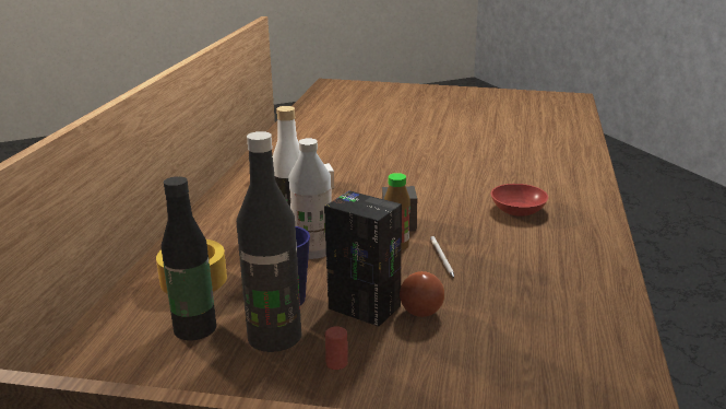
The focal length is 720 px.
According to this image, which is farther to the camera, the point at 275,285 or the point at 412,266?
the point at 412,266

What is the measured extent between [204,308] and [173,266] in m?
0.081

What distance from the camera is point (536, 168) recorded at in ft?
5.206

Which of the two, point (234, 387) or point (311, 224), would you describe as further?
point (311, 224)

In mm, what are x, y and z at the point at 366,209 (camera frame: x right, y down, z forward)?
(5, 7, 1010)

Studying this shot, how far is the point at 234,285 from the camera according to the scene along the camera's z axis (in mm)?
1162

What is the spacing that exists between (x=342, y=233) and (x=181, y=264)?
8.65 inches

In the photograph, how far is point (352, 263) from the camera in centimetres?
103.4

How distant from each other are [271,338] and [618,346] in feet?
1.590

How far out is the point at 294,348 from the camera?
1.010 m

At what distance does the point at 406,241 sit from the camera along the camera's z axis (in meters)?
1.257

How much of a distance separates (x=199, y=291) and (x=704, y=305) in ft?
7.433

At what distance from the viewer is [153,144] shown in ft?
5.226

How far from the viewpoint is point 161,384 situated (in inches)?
37.29

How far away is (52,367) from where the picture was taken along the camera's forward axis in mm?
984

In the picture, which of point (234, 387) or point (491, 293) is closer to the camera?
point (234, 387)

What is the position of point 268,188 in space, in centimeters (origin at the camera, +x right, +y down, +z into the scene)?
(-12.0, -2.0, 92.4)
